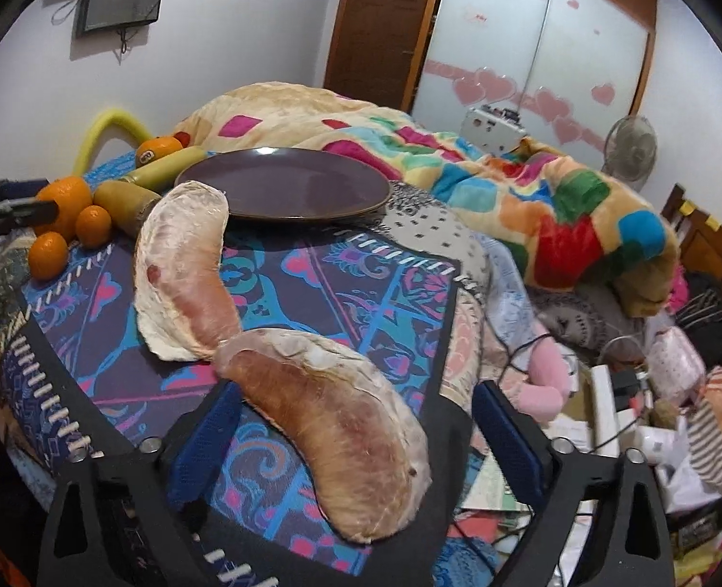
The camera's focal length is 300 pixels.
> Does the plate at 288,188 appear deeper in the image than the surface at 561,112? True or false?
false
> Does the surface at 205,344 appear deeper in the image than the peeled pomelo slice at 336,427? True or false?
true
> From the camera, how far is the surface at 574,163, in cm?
That's 52.6 centimeters.
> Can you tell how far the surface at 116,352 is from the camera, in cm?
I'd estimate 10.5 centimeters.
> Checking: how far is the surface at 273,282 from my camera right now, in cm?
Depth: 16.7 centimeters.
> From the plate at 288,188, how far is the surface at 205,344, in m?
It's about 0.188 meters.
